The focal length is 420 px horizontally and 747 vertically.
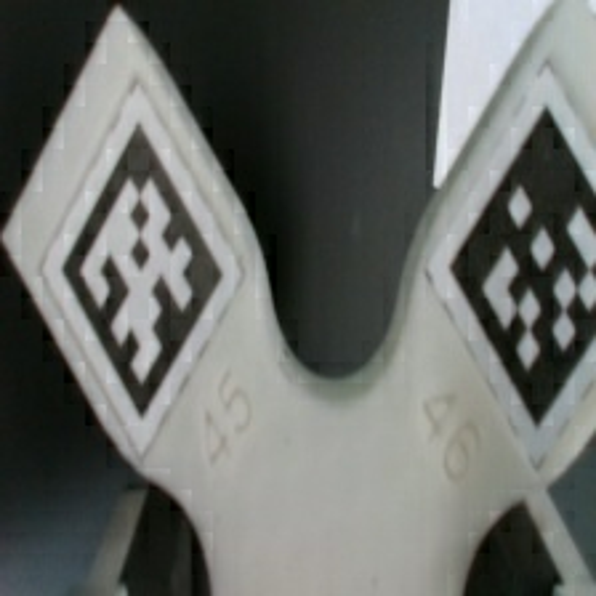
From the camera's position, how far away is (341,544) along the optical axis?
0.068 meters

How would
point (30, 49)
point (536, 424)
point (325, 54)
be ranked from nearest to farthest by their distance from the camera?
point (536, 424) → point (30, 49) → point (325, 54)

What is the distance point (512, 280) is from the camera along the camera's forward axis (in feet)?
0.196

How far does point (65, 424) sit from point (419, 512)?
0.071 metres

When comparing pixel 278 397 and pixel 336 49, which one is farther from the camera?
pixel 336 49

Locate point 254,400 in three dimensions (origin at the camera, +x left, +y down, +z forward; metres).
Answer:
(0.008, 0.010, 0.067)

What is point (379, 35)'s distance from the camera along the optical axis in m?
0.114

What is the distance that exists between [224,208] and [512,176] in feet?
0.138

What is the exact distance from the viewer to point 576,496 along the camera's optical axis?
150 mm

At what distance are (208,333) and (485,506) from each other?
0.148 feet

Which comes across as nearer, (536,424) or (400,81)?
(536,424)

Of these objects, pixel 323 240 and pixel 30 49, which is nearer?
pixel 30 49

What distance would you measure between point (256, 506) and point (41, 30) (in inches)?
2.68

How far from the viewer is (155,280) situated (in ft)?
0.219

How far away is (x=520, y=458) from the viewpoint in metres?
0.062

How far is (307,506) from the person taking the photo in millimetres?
68

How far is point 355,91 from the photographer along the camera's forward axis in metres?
0.112

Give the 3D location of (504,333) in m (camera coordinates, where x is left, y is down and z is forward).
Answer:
(-0.029, 0.003, 0.060)

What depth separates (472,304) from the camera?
0.198 feet

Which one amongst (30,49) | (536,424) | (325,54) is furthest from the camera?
(325,54)

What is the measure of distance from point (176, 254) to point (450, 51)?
0.092m

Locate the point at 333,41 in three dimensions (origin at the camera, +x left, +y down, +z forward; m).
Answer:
(-0.008, -0.037, 0.109)
